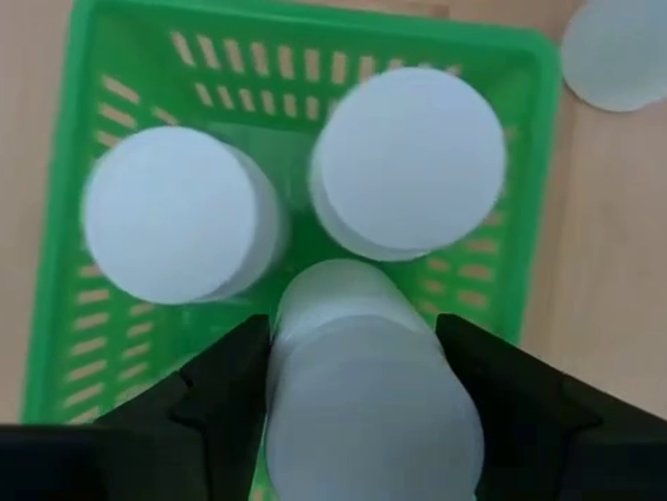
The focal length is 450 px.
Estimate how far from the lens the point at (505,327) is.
10 centimetres
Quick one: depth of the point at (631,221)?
16 centimetres
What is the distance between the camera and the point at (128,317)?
12 centimetres
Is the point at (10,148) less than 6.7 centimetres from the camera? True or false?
false
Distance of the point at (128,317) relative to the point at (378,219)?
8 centimetres
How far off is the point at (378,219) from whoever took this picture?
8 centimetres
